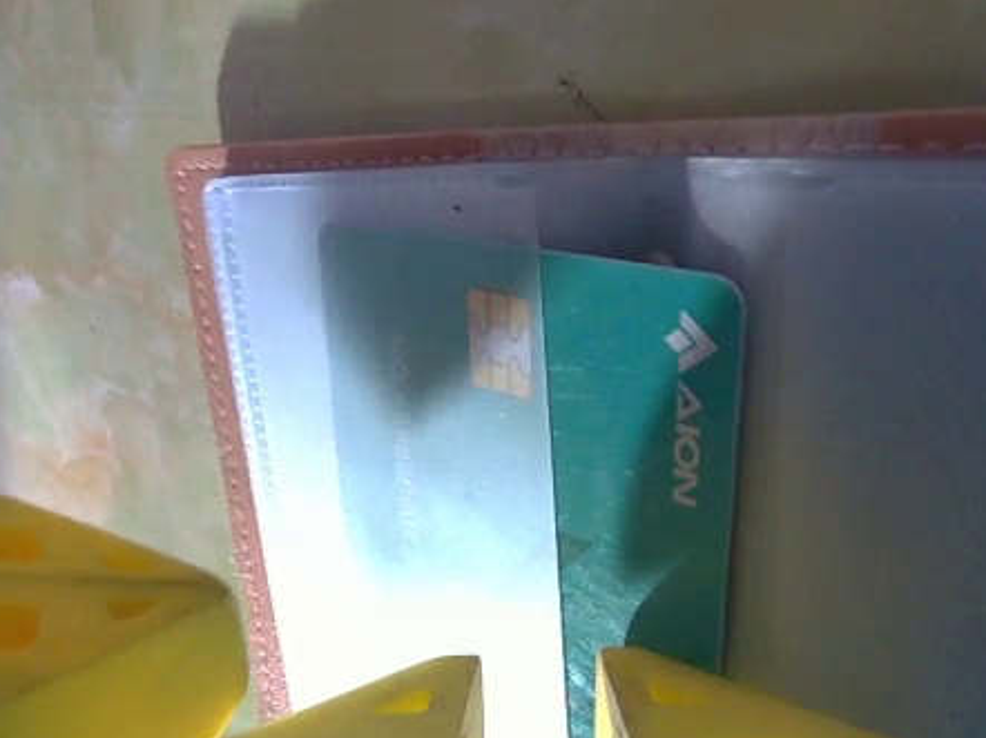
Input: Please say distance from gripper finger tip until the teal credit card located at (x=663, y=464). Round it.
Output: The Euclidean distance from the gripper fingertips to the teal credit card located at (x=663, y=464) is 0.03 metres.
